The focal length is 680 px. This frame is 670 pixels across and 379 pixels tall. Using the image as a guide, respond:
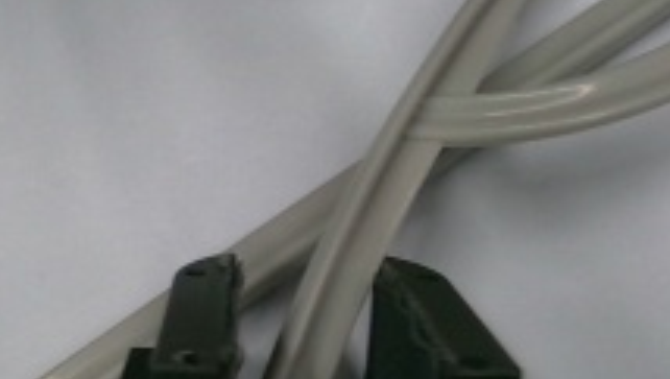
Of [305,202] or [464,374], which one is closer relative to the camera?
[464,374]

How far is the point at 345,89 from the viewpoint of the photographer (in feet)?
0.476

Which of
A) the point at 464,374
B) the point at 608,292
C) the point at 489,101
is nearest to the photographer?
the point at 464,374

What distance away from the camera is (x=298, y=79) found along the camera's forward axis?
0.146m

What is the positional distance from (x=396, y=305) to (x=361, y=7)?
0.088 meters

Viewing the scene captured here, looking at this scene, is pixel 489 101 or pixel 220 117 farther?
pixel 220 117

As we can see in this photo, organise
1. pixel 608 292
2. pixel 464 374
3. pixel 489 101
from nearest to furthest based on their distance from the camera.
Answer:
pixel 464 374 < pixel 489 101 < pixel 608 292

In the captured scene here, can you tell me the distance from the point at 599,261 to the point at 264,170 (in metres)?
0.065

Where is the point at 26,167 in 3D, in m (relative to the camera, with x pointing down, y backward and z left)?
(-0.005, -0.136, 0.064)

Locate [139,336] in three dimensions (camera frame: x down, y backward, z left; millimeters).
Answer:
(23, -100, 30)

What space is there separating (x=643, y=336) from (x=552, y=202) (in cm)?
2.9

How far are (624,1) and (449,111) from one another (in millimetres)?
48

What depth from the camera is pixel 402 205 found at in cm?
9.9

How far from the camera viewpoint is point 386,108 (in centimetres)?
14.3

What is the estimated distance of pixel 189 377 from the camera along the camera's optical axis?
0.068 metres

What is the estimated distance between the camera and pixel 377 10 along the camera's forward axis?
0.504 ft

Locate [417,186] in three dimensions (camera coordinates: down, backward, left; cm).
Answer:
(0.0, -10.1, -1.2)

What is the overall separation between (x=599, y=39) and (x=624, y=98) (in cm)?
2.5

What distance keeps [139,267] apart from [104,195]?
0.058 feet

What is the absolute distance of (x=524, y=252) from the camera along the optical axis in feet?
0.432

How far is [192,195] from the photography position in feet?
0.439

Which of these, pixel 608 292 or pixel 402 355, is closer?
pixel 402 355

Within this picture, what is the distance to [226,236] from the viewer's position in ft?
0.428
